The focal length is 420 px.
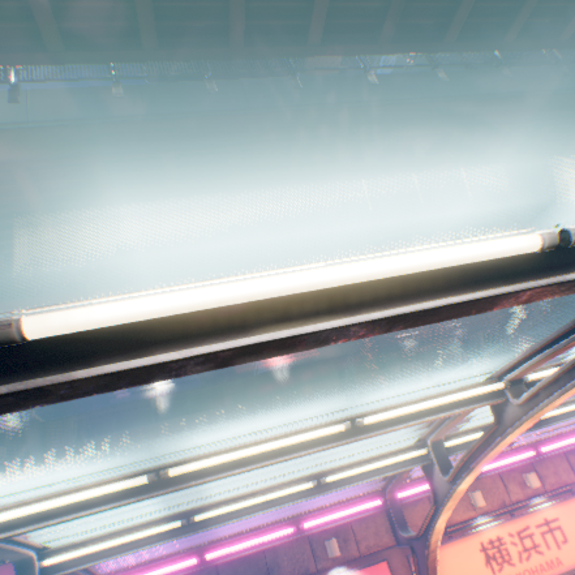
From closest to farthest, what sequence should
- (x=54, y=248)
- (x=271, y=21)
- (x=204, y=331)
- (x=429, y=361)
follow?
(x=204, y=331) < (x=271, y=21) < (x=54, y=248) < (x=429, y=361)

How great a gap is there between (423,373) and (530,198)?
72.1 feet

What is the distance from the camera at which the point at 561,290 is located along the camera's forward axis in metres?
2.09

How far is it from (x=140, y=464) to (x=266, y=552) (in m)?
23.9

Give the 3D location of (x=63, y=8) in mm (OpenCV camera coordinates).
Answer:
(-4162, -5111, 8623)

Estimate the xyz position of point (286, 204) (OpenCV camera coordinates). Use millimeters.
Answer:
(-21, -2595, 13905)

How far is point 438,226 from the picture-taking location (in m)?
15.8

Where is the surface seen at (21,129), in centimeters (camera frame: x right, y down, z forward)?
(-651, -378, 1101)

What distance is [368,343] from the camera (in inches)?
1456

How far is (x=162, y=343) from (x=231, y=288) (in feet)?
1.28

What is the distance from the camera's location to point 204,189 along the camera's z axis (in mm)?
12904

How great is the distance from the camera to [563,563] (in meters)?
10.3

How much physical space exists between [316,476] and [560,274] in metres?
6.47

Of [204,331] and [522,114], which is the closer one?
[204,331]

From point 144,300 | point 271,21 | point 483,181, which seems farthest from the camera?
point 483,181

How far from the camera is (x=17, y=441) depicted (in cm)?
2936

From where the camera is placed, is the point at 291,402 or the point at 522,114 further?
the point at 291,402

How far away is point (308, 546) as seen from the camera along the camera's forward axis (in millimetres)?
10082

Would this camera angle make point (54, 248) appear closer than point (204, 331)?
No

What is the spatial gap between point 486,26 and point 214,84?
731 centimetres

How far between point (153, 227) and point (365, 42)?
783cm

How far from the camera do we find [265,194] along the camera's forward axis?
13896mm

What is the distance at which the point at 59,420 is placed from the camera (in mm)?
30465
